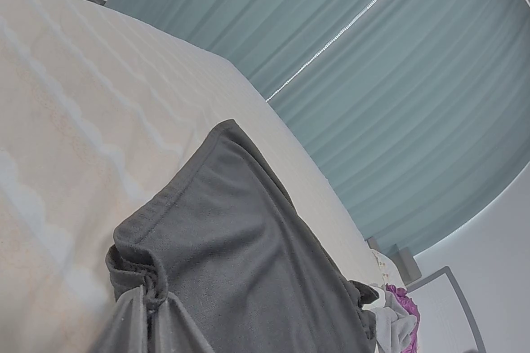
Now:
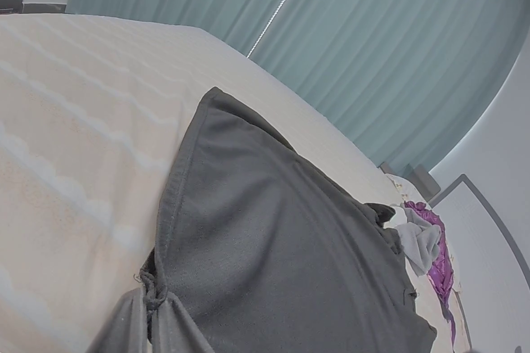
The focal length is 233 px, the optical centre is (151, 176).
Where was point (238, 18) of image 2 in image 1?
[268, 61]
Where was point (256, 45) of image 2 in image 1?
[278, 91]
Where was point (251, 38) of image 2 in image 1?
[275, 84]
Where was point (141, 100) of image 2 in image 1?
[149, 116]
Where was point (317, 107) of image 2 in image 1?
[320, 167]
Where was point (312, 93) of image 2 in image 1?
[320, 153]
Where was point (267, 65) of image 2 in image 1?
[283, 114]
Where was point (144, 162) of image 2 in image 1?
[131, 190]
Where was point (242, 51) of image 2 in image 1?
[263, 94]
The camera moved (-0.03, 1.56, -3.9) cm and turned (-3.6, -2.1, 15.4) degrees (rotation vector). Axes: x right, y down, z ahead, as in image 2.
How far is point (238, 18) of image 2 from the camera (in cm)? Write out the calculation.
Same point in image 1: (268, 61)
Lens distortion: too large to triangulate
Estimated depth ~ 134.7 cm
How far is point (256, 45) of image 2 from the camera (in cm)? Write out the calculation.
Same point in image 1: (278, 91)
Lens distortion: too large to triangulate
Estimated depth ~ 138.9 cm
